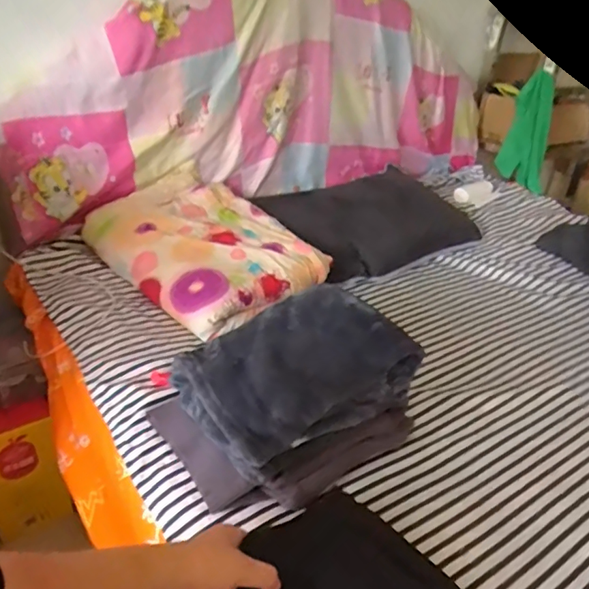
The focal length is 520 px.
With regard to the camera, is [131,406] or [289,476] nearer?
[289,476]

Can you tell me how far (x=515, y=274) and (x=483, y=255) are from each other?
0.097 metres

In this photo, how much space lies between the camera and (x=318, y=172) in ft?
5.071

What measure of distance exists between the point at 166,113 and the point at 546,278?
1.003 m

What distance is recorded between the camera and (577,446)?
86.3cm

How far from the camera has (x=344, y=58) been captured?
1424 mm

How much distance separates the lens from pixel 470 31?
1677 millimetres

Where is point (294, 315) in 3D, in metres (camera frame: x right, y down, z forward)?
(0.001, 0.032, 0.799)

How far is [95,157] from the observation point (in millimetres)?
1152

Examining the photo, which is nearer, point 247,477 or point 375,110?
point 247,477

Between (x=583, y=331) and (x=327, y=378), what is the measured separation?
2.382 feet

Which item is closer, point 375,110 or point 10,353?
point 10,353

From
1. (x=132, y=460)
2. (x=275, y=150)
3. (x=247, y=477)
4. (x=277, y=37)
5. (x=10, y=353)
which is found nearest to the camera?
(x=247, y=477)

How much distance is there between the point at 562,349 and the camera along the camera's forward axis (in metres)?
1.094

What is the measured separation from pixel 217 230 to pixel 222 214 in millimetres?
119

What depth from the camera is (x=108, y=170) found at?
118.1 cm

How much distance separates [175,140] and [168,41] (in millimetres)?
212

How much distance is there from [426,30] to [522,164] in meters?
0.573

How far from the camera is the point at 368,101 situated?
59.82 inches

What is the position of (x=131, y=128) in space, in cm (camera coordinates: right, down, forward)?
(-36.9, -37.5, 118.0)

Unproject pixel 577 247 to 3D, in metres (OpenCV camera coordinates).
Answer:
(0.735, -0.123, 1.359)

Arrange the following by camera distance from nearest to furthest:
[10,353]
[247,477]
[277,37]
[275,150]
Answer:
[247,477] → [10,353] → [277,37] → [275,150]

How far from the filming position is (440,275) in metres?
1.327
